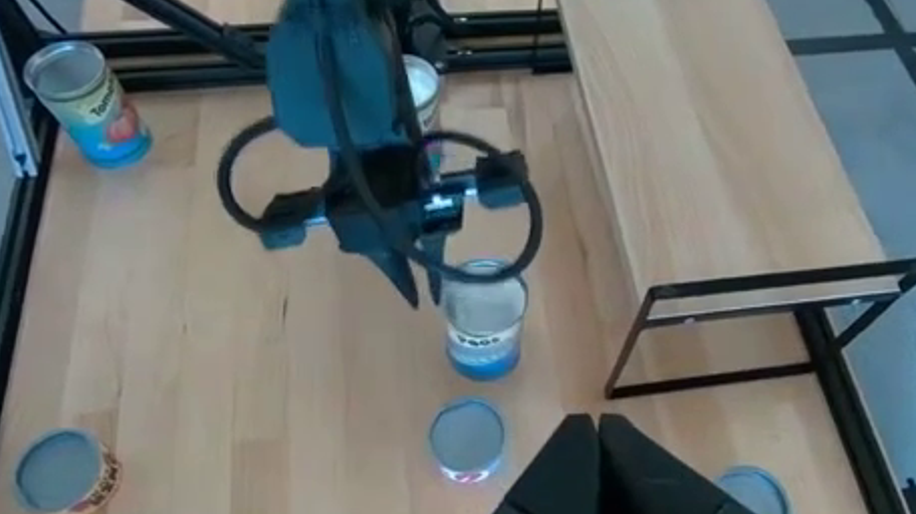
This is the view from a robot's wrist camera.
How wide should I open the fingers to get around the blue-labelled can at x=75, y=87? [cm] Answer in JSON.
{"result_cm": 6.5}

